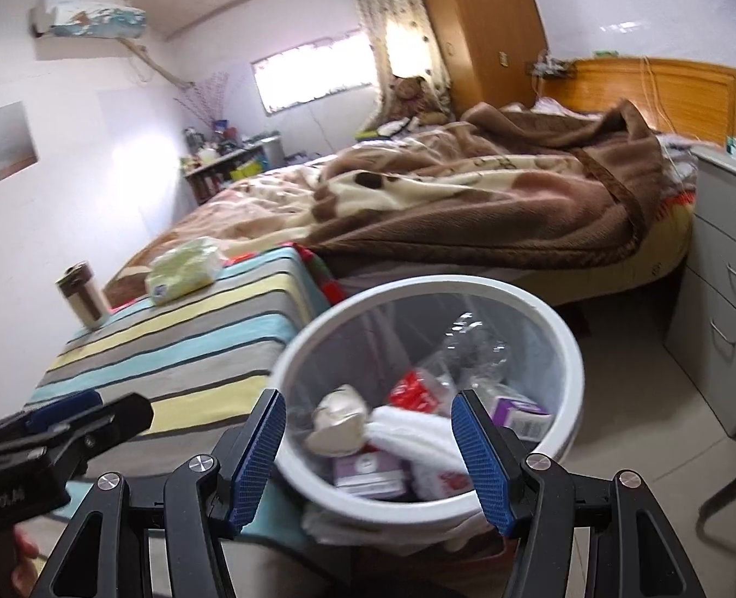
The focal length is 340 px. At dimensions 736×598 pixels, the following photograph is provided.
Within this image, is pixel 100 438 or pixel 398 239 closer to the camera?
pixel 100 438

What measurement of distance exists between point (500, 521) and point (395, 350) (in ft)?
0.965

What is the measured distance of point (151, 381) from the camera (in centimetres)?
31.9

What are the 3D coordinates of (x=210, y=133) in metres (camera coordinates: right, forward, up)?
(-1.357, 2.427, 1.452)

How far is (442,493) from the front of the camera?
20.0 cm

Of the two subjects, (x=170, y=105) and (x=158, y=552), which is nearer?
(x=158, y=552)

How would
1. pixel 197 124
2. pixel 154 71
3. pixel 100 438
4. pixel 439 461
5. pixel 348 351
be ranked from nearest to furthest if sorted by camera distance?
pixel 100 438
pixel 439 461
pixel 348 351
pixel 154 71
pixel 197 124

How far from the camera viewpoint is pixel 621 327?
0.802 metres

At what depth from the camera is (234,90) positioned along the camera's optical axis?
227.7 cm

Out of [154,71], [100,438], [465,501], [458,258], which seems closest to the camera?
[100,438]

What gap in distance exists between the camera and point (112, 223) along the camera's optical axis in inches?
57.73

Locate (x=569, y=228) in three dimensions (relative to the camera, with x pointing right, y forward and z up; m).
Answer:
(0.371, 0.530, 0.133)

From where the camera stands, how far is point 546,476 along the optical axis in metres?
0.066

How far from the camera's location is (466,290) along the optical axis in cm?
31.4

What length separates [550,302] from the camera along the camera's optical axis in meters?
0.625

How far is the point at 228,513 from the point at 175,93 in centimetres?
316.6

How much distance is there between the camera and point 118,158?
4.970 feet

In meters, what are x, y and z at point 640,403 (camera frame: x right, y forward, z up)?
(0.671, 0.592, -0.247)

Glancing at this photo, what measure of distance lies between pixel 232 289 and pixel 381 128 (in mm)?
2205

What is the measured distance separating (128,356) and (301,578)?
38.4cm

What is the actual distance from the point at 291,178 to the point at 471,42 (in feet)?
4.449

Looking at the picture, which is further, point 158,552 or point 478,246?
point 478,246

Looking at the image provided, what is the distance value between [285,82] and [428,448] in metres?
2.908
